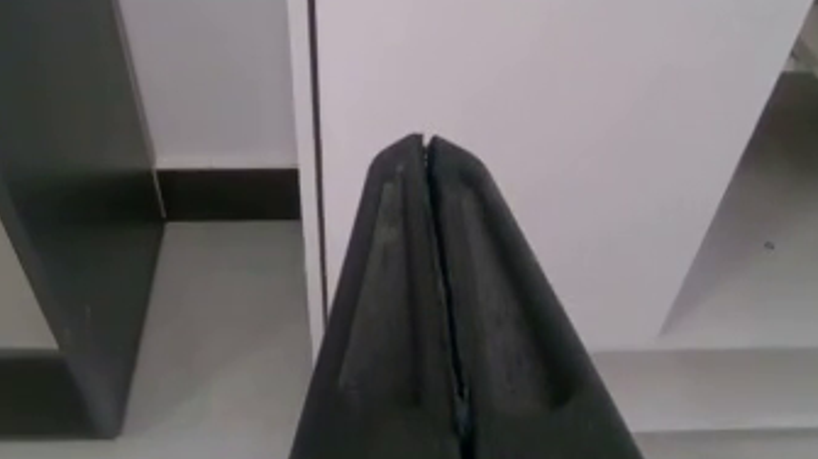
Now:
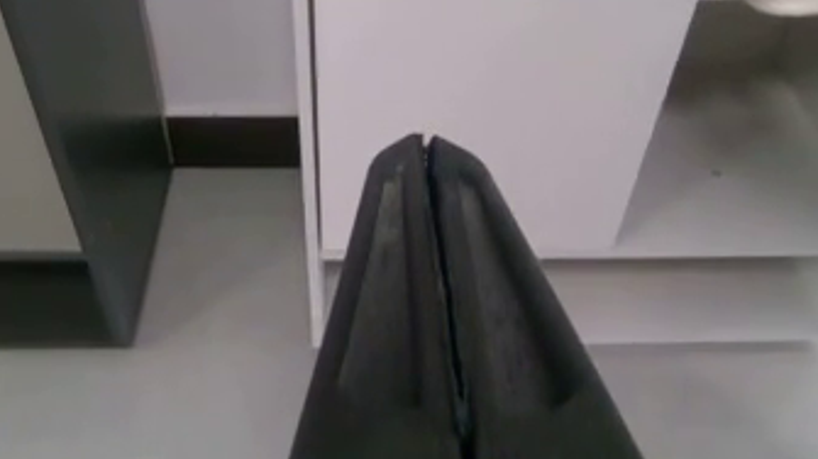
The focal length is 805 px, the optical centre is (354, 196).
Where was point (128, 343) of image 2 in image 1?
[114, 431]
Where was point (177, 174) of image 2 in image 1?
[169, 229]
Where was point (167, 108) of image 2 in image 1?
[157, 160]
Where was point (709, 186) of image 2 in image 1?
[763, 264]
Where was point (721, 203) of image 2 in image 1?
[777, 284]
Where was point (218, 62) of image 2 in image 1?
[213, 112]
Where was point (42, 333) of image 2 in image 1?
[20, 423]
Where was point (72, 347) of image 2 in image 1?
[53, 437]
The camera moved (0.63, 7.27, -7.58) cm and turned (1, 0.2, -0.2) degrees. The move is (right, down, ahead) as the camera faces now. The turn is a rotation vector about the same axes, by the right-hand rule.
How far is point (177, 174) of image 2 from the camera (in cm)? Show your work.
Match in image 1: (169, 229)
Lens distortion: small
Without the rotation = (169, 229) rotated by (-1, -0.2, 0.2) degrees = (166, 242)
Shift in y = 242 − 174 = 68 px
Pixels from centre = 242 − 196 = 46 px
Depth = (focal length × move down − pixels from centre × move ahead) ÷ shift = (805 × 7.27 − 46 × (-7.58)) ÷ 68 = (5852.35 − (-348.68)) ÷ 68 = 6201.03 ÷ 68 = 91.2 cm
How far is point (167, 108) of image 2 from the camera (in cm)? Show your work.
Match in image 1: (157, 160)
Lens distortion: small
Without the rotation = (157, 160) rotated by (-1, -0.2, 0.2) degrees = (154, 173)
Shift in y = 173 − 108 = 65 px
Pixels from centre = 173 − 196 = -23 px
Depth = (focal length × move down − pixels from centre × move ahead) ÷ shift = (805 × 7.27 − (-23) × (-7.58)) ÷ 65 = (5852.35 − 174.34) ÷ 65 = 5678.01 ÷ 65 = 87.4 cm
